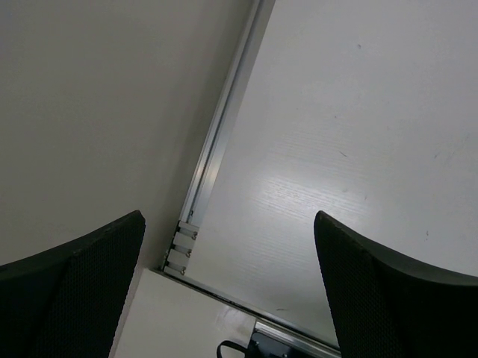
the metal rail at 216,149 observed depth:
49 cm.
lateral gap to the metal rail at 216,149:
Left 3 cm.
